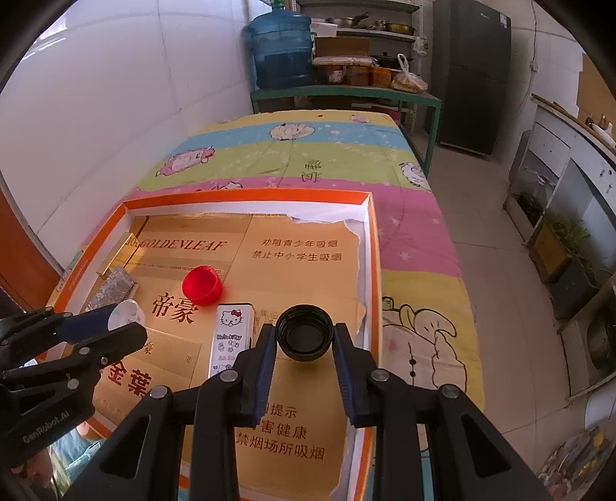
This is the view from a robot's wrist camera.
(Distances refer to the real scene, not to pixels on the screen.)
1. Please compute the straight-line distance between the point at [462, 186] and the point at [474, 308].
89.9 cm.
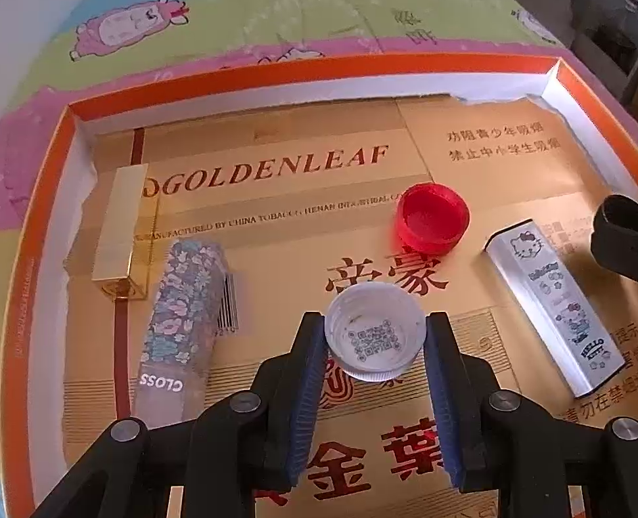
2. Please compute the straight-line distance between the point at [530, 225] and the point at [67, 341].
20.7 cm.
